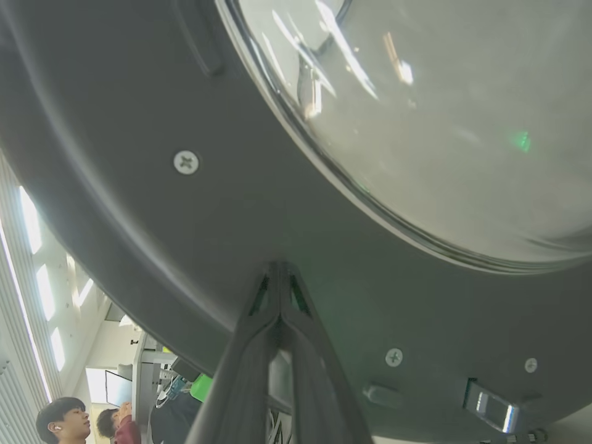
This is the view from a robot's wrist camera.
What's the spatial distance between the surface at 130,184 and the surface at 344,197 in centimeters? 6.6 centimetres
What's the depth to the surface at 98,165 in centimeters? 8.1 centimetres
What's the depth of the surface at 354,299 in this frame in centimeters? 10.9 centimetres
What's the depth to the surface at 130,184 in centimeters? 8.4 centimetres
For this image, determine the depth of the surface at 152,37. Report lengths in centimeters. 8.1 centimetres
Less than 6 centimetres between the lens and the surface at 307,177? No
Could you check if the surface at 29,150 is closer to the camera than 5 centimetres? No
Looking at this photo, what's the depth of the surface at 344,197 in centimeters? 10.1 centimetres
